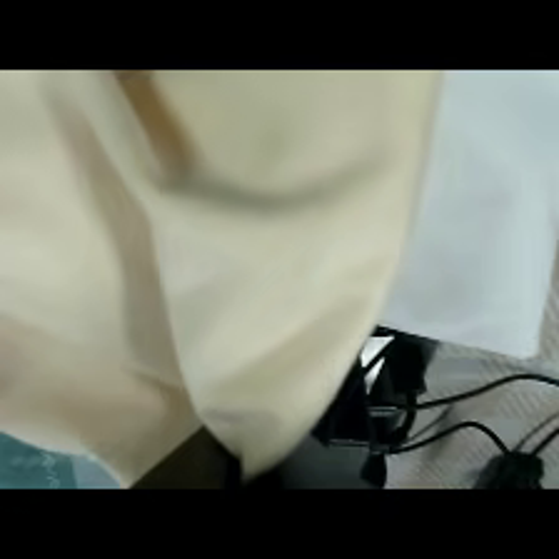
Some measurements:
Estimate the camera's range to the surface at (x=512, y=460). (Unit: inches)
19.7 inches
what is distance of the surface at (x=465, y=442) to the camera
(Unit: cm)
48.5 centimeters
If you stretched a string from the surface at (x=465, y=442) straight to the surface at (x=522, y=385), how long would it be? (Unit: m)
0.074 meters
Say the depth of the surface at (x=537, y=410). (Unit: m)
0.461 meters
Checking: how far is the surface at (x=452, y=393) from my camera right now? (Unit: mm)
445 millimeters
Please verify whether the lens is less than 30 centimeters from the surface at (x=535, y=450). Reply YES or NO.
NO
